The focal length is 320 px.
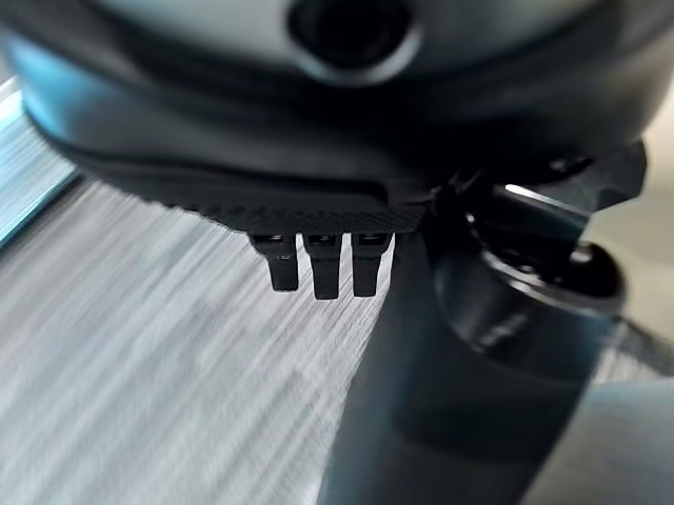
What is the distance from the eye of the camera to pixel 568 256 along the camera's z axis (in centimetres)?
7.3

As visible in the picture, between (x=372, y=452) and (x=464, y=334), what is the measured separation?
2.36 inches

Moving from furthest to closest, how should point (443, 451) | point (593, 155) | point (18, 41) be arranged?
1. point (443, 451)
2. point (593, 155)
3. point (18, 41)

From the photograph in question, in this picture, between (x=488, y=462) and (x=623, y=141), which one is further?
(x=488, y=462)

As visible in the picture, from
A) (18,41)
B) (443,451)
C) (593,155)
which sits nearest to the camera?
(18,41)

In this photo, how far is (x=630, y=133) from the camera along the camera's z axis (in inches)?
2.58

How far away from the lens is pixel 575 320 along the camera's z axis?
7.2cm

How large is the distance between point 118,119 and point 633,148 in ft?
0.344

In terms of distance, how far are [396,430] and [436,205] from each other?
0.230 ft

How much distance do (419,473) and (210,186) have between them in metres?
0.104

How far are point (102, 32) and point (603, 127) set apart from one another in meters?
0.085

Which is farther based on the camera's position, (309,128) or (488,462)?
(488,462)

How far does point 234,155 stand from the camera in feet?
0.188

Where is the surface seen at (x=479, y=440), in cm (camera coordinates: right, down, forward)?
(3.7, 5.1, 9.2)

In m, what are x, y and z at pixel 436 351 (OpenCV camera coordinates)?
(0.022, 0.023, 0.083)

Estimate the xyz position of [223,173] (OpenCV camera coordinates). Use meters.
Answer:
(-0.024, -0.017, 0.060)

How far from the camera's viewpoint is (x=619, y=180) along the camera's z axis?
0.070m

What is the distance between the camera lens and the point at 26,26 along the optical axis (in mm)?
43

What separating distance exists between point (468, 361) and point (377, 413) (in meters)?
0.039

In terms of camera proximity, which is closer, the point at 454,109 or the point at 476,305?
the point at 454,109

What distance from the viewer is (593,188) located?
68mm

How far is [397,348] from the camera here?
0.092m

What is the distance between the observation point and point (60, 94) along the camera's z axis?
50mm
